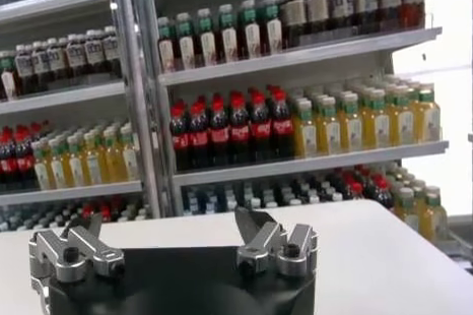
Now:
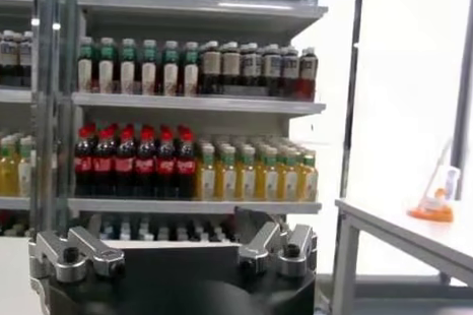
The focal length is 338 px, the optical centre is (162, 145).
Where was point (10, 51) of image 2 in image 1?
[96, 49]
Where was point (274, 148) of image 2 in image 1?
[380, 90]
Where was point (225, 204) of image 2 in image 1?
[330, 158]
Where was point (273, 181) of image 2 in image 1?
[384, 125]
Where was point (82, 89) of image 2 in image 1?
[167, 70]
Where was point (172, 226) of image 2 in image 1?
[275, 187]
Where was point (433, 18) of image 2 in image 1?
out of view
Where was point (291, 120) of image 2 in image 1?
[394, 54]
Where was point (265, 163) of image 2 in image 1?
[371, 107]
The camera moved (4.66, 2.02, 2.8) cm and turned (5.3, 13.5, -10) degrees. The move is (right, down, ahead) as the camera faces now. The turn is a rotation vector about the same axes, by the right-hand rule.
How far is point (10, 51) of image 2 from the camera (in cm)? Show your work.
In image 1: (96, 49)
Lens distortion: small
Corrected for the turn = (96, 49) rotated by (-5.3, -13.5, 10) degrees = (27, 59)
Shift in x = 27 − 10 = 17 px
Pixels from centre = 27 − 162 = -135 px
Depth = (focal length × move right − pixels from centre × move ahead) ÷ shift = (338 × 4.66 − (-135) × 2.8) ÷ 17 = (1575.08 − (-378)) ÷ 17 = 1953.08 ÷ 17 = 114.9 cm
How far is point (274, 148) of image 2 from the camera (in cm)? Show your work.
In image 1: (380, 90)
Lens distortion: small
Corrected for the turn = (380, 90) rotated by (-5.3, -13.5, 10) degrees = (283, 154)
Shift in x = 283 − 274 = 9 px, too small to triangulate
Estimated depth ≈ 118.9 cm
